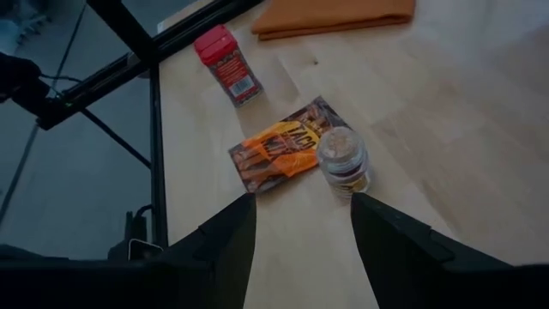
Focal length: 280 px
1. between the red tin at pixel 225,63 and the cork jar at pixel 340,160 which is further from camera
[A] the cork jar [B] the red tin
[B]
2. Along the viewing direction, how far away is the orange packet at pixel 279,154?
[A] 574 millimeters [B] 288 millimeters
[B]
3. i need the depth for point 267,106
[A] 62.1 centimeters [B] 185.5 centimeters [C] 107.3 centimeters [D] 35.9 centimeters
[D]
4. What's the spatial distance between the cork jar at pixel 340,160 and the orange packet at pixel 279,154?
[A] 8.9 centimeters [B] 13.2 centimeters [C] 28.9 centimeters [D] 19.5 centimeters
[A]
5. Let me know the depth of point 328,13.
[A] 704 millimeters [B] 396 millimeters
[B]
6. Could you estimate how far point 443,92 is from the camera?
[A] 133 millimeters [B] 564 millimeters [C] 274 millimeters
[C]
